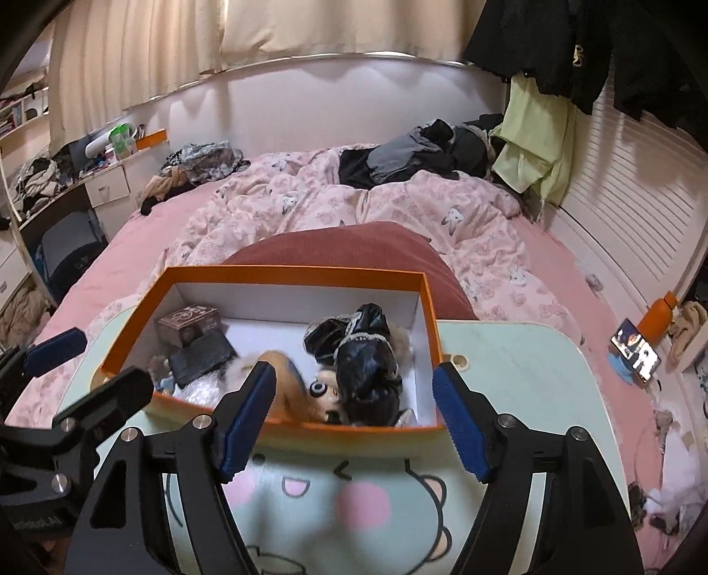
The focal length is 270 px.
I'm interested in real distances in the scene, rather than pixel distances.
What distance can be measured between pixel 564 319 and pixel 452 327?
0.323 m

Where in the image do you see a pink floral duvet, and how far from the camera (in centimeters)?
[398,208], 60.4 centimeters

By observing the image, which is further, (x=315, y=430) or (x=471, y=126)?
(x=471, y=126)

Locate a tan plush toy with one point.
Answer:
(288, 381)

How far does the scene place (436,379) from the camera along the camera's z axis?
0.349ft

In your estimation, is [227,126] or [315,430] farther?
[227,126]

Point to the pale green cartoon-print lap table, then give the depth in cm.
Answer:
(509,354), 22.9 cm

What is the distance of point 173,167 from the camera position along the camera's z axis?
105.8cm

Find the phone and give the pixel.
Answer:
(637, 350)

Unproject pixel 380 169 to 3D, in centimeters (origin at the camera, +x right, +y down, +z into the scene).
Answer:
(10.8, -48.1, 94.8)

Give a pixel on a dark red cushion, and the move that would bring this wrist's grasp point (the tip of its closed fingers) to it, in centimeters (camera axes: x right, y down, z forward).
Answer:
(354, 248), offset (0.2, -9.5, 19.7)

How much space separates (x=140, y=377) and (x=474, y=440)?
12.6cm

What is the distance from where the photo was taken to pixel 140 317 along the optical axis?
0.184 m

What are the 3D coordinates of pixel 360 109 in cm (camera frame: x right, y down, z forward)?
(4.3, -90.2, 108.6)

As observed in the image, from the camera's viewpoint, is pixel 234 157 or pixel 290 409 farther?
pixel 234 157

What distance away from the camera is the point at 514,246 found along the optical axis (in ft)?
1.900

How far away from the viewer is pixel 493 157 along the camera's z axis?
3.036 ft

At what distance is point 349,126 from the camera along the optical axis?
45.20 inches

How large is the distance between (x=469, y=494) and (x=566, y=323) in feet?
1.350

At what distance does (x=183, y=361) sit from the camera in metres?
0.189

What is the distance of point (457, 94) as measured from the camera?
3.237ft

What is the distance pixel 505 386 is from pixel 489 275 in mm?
419
